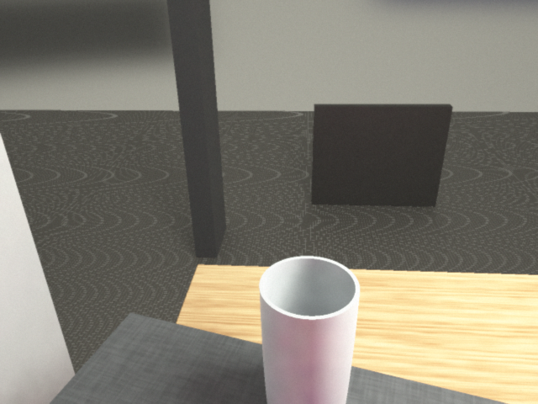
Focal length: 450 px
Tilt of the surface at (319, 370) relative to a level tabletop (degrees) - 89 degrees
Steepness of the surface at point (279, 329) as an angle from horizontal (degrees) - 90 degrees
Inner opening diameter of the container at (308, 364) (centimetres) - 9.8 cm
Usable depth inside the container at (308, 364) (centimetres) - 17.4 cm
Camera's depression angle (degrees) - 28 degrees
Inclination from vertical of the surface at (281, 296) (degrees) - 1 degree
